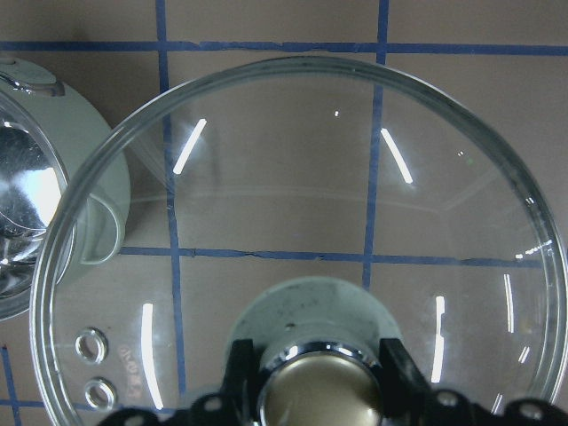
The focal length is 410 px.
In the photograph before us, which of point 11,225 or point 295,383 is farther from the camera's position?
point 11,225

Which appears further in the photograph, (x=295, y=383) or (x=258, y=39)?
(x=258, y=39)

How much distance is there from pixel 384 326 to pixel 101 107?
0.43 metres

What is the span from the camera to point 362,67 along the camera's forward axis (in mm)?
169

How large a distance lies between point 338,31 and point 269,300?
1.194ft

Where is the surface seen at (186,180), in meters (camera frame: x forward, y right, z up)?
(0.468, -0.112, 0.039)

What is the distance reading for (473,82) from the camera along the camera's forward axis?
1.430 ft

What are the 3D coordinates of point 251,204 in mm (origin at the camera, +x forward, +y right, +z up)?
(483, -39, 12)

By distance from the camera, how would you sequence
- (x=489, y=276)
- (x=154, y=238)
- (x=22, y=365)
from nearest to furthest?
(x=489, y=276)
(x=154, y=238)
(x=22, y=365)

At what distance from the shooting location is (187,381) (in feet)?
1.81

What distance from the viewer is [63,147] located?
0.35 m

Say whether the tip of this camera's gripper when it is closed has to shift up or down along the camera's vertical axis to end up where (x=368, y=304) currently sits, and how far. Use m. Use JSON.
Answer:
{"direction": "up", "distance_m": 0.025}

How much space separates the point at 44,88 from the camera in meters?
0.37

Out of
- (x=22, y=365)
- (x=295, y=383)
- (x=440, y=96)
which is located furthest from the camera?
(x=22, y=365)

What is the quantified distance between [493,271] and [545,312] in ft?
0.82

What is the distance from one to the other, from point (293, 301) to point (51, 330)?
11.1 centimetres

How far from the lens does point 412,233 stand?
1.585ft

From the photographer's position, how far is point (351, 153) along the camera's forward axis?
44.9 centimetres

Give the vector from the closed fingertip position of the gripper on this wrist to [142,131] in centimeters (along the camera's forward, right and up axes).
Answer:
(0.9, -7.1, 9.2)

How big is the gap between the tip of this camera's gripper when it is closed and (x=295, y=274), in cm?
34.3

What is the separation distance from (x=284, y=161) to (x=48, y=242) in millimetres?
311

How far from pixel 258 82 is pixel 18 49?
1.369ft

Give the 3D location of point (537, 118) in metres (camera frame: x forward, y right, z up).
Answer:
(0.442, 0.272, 0.104)

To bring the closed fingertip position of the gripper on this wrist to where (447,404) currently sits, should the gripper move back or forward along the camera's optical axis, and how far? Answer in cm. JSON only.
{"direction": "back", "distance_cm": 5.3}

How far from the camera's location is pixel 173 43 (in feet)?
1.45

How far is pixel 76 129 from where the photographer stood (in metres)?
0.38

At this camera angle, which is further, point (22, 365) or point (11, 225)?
point (22, 365)
